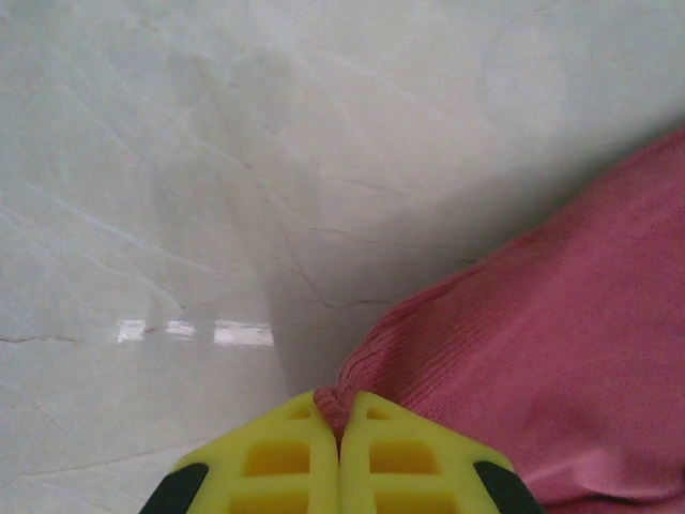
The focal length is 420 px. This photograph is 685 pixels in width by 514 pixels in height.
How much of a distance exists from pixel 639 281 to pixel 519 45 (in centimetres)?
10.2

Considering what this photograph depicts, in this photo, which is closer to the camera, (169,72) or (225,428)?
(169,72)

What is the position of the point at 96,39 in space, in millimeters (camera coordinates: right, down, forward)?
(-61, -56, 105)

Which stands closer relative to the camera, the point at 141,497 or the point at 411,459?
the point at 411,459

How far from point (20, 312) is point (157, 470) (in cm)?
7.5

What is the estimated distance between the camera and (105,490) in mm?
152

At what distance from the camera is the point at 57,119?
10.9 cm

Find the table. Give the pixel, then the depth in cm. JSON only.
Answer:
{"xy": [215, 161], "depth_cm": 12.2}

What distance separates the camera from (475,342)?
0.133 meters

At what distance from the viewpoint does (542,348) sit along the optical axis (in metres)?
0.160

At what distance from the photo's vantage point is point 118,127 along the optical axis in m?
0.113

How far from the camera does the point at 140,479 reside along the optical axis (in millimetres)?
154

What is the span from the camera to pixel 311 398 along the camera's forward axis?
8.5 centimetres

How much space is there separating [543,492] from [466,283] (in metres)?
0.117

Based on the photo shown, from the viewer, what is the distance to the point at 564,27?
0.131 m

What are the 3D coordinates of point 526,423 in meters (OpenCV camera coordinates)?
(0.077, 0.067, 0.170)

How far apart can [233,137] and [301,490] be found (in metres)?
0.095

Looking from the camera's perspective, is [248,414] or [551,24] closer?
[551,24]
